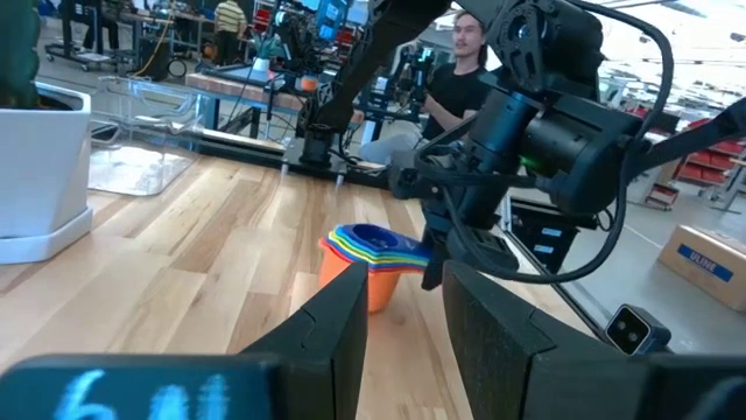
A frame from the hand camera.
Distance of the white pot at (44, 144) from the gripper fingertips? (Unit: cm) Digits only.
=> 35.5
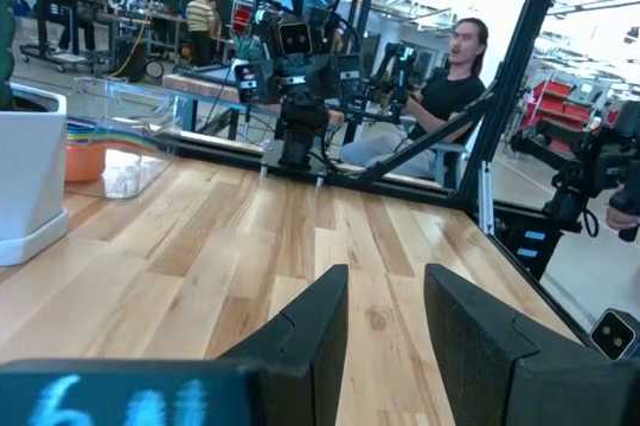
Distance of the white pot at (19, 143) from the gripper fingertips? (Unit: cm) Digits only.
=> 35.5
